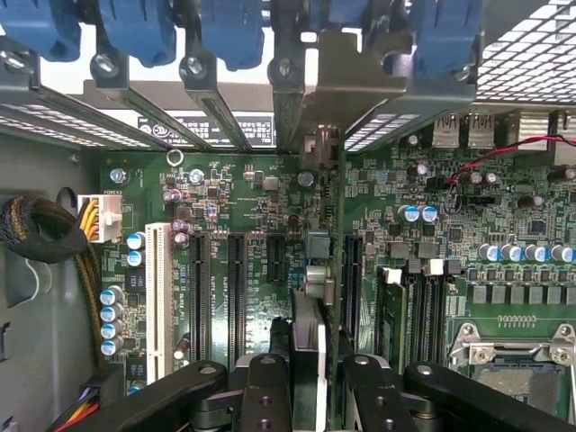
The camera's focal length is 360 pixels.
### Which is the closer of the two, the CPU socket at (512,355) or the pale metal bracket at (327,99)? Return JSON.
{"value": "pale metal bracket"}

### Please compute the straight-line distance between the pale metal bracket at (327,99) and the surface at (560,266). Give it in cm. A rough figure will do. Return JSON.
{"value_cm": 19}

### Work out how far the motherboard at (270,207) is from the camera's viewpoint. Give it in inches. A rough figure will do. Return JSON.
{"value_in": 8}

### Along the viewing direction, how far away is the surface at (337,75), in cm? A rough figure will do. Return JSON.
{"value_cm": 8}

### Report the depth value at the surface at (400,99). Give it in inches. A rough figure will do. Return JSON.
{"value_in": 3}

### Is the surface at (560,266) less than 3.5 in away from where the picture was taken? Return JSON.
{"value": false}

